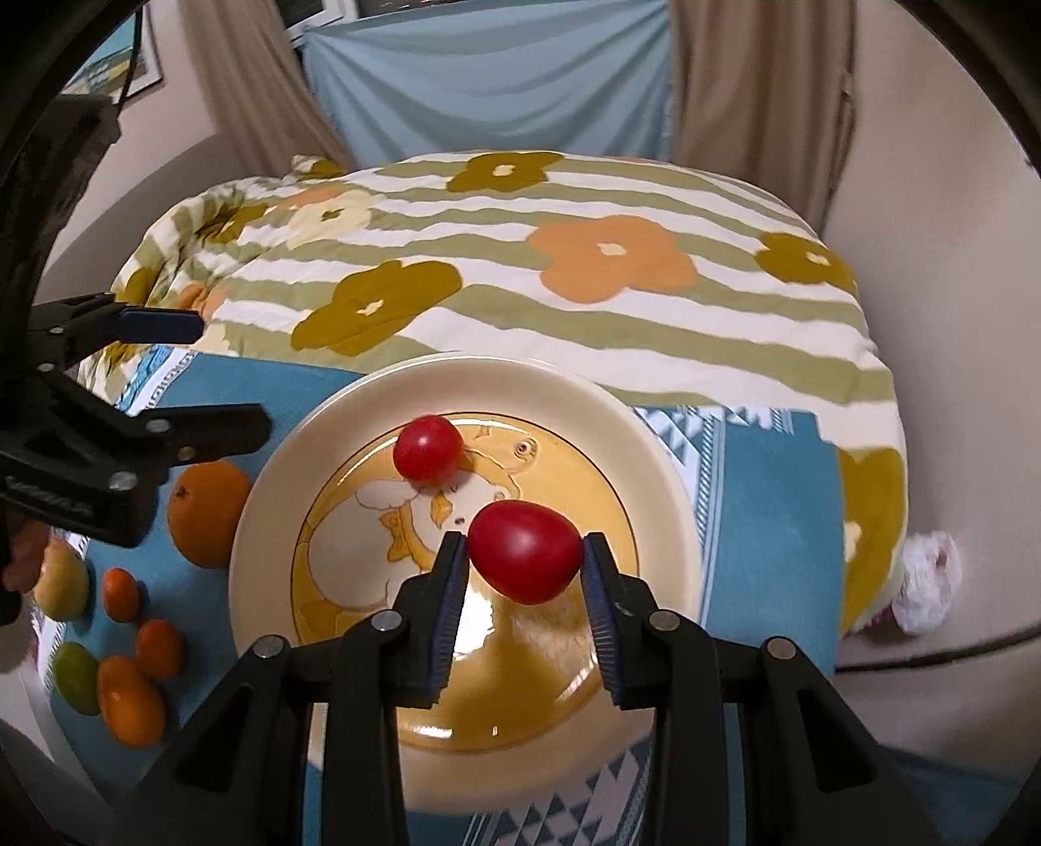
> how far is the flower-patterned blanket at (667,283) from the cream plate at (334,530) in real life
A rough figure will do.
About 22 in.
